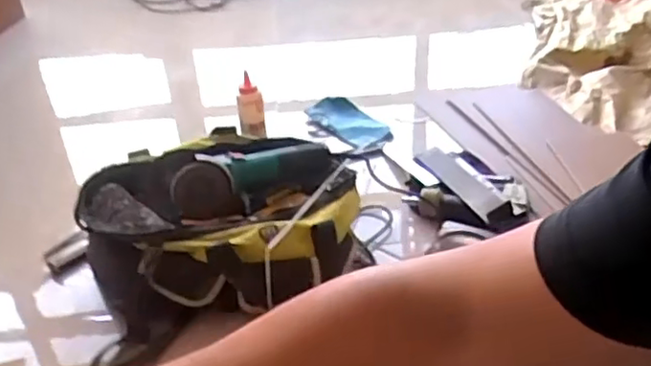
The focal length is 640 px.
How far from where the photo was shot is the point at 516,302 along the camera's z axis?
35.9cm

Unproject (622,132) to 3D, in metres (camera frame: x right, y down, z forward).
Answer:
(0.703, -0.119, 1.523)

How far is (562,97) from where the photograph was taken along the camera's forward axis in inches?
67.09

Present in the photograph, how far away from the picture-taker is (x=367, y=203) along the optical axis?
128.5 centimetres

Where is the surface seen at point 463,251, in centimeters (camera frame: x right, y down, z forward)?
(8.2, 4.1, 38.3)

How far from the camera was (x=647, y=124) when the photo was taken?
157.1 centimetres

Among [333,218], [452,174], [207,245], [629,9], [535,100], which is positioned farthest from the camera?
[629,9]

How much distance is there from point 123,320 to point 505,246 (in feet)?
2.885

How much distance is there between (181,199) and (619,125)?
3.479 ft

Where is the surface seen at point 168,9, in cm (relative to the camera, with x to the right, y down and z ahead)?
(-64.2, -71.2, 264.0)

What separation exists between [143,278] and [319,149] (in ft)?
1.294

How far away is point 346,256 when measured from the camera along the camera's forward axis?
3.728 ft

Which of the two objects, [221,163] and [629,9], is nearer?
[221,163]

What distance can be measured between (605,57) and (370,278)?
5.584ft

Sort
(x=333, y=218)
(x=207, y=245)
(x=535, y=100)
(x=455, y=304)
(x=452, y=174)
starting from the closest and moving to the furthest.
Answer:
1. (x=455, y=304)
2. (x=207, y=245)
3. (x=333, y=218)
4. (x=452, y=174)
5. (x=535, y=100)

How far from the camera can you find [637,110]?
1614 millimetres

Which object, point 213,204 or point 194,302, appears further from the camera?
point 213,204

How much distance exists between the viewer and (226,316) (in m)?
1.057

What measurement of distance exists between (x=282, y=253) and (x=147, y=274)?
0.216 meters

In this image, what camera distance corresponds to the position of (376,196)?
1.288 meters

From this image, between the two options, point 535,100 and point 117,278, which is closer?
point 117,278

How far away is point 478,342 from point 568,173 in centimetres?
120.7

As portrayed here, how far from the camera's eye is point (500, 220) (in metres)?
1.112
